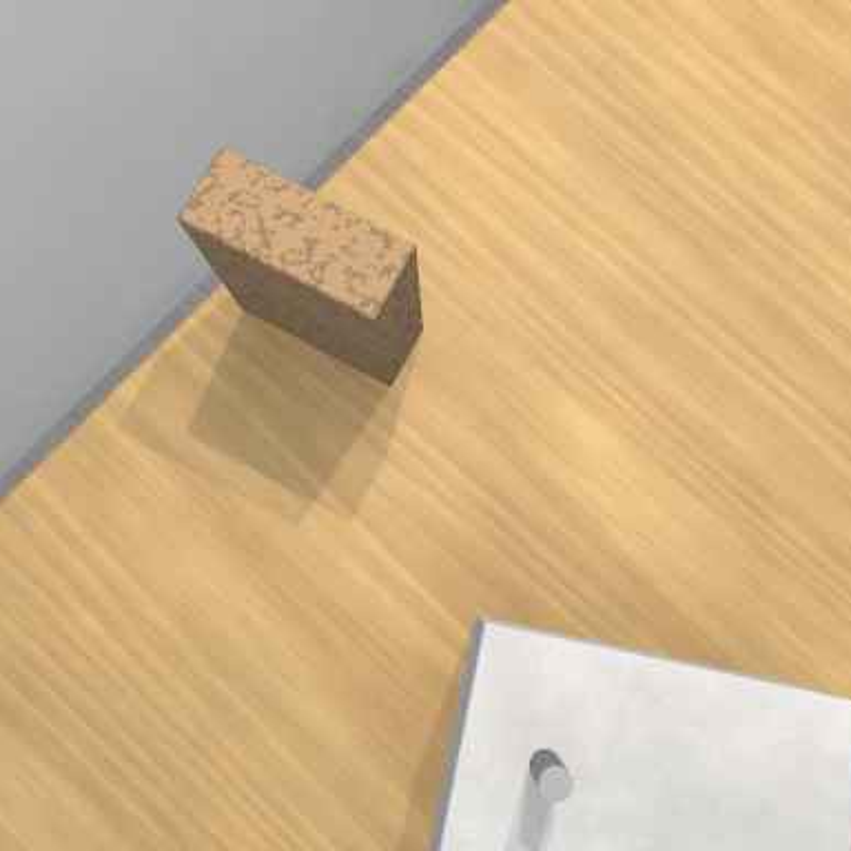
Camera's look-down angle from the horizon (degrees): 80
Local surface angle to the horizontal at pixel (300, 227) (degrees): 0
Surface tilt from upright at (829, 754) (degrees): 90
